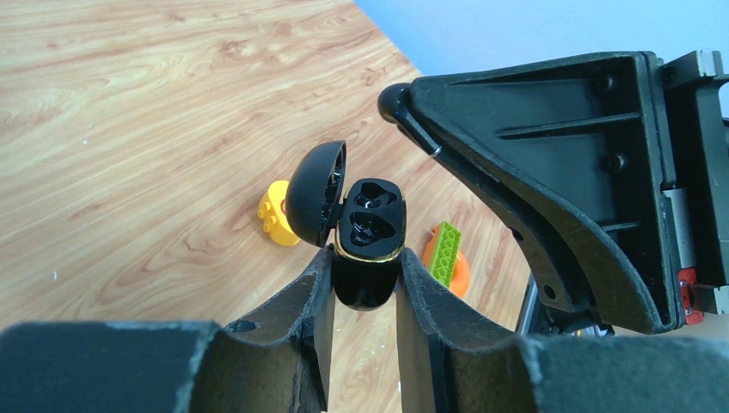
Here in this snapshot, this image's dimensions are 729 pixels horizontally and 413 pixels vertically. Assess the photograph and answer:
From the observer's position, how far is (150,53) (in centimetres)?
41.6

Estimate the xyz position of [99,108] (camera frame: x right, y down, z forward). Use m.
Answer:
(-0.262, -0.097, 0.353)

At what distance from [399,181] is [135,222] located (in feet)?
1.118

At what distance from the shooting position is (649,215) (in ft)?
0.418

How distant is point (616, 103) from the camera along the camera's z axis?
5.24 inches

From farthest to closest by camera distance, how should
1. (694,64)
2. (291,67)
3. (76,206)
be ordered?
(291,67) → (76,206) → (694,64)

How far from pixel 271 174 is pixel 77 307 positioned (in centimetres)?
21.9

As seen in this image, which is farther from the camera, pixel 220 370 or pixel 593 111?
pixel 593 111

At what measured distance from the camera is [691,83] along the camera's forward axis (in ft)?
0.401

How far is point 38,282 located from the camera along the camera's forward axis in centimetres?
26.7

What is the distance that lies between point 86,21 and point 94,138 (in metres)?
0.151

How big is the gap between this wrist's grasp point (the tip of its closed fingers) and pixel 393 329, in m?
0.295

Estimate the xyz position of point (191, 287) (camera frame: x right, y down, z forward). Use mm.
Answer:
(-157, 68, 322)

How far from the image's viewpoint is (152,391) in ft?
0.099

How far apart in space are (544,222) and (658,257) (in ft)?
0.136

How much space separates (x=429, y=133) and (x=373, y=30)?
2.223 ft

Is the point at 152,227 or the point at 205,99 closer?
the point at 152,227

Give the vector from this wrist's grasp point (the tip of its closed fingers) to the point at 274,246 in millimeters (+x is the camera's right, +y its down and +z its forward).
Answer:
(-99, 21, 237)

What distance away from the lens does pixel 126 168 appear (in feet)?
1.119

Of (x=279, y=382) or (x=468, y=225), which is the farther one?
(x=468, y=225)

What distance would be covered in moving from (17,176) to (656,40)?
84.0 centimetres

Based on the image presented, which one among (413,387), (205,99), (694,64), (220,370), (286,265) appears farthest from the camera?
(205,99)

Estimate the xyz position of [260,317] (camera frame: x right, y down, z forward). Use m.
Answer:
(-0.024, 0.023, 0.081)

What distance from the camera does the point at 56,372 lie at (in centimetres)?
3.1

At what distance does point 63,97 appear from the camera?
340mm

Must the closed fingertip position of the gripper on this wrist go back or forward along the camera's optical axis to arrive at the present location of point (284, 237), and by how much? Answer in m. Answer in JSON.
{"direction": "forward", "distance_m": 0.230}

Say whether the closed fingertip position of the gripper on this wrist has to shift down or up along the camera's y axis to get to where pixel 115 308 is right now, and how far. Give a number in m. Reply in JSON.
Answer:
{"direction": "down", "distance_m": 0.059}
